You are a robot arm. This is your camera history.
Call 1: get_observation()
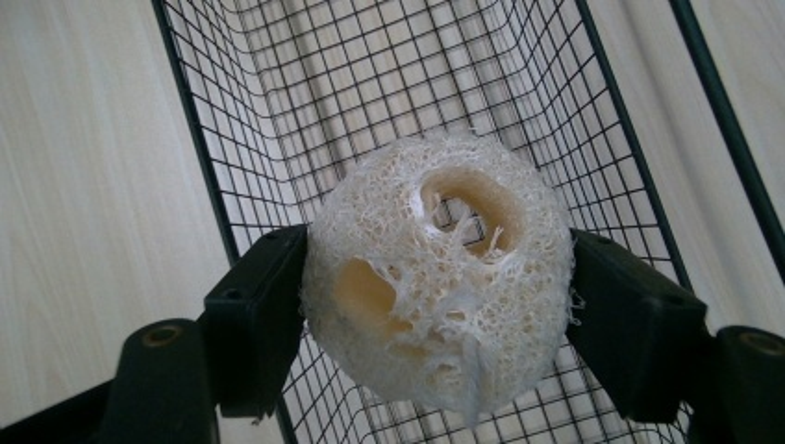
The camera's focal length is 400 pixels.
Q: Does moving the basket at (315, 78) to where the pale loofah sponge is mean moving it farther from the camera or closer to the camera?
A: Closer.
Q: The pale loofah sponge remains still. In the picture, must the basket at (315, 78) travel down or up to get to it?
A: Down.
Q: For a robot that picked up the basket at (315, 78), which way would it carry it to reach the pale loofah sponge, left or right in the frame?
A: Right.
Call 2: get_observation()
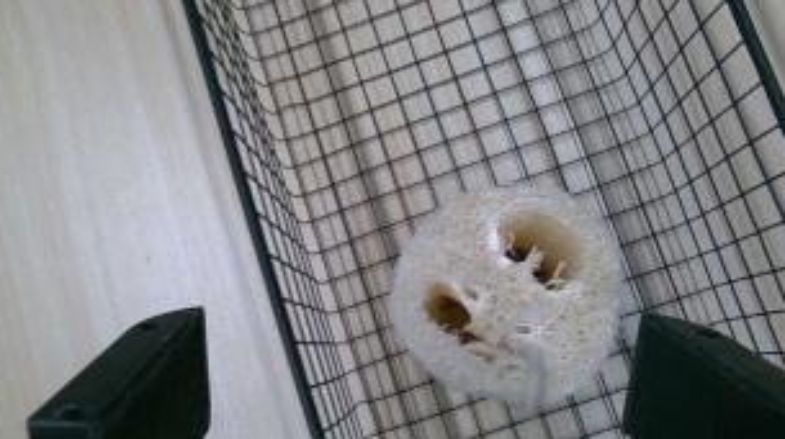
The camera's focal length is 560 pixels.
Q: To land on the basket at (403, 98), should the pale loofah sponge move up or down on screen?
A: Up.
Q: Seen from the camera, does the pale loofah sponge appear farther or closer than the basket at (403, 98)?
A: Closer.
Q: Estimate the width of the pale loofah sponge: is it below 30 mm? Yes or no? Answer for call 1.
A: No.
